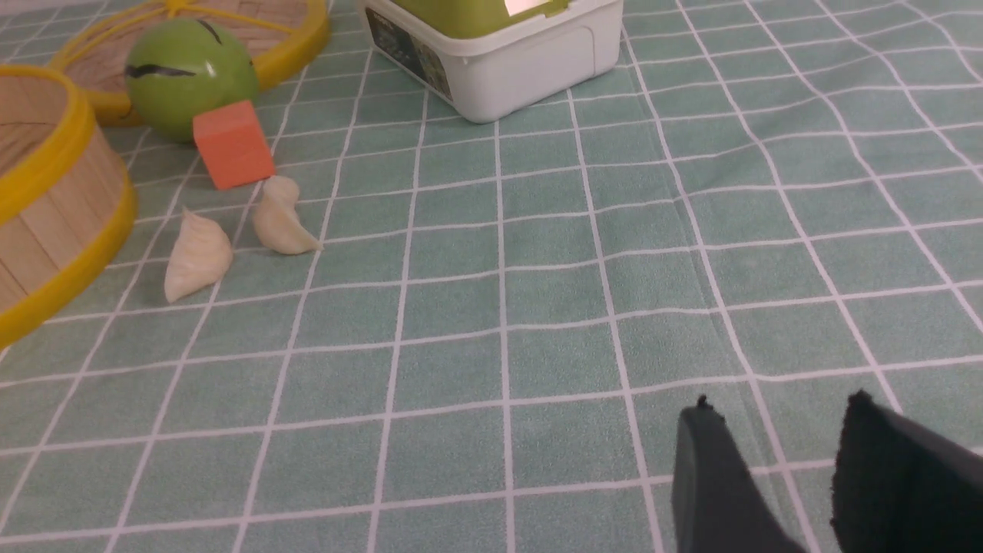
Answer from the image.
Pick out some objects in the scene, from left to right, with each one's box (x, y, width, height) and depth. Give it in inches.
1. yellow wooden basket: [0, 65, 137, 283]; 13.8 in
2. yellow wooden basket: [48, 0, 282, 127]; 21.3 in
3. green round fruit: [124, 17, 135, 125]; 16.3 in
4. orange block: [194, 100, 82, 90]; 15.8 in
5. white plastic container: [358, 0, 266, 123]; 16.2 in

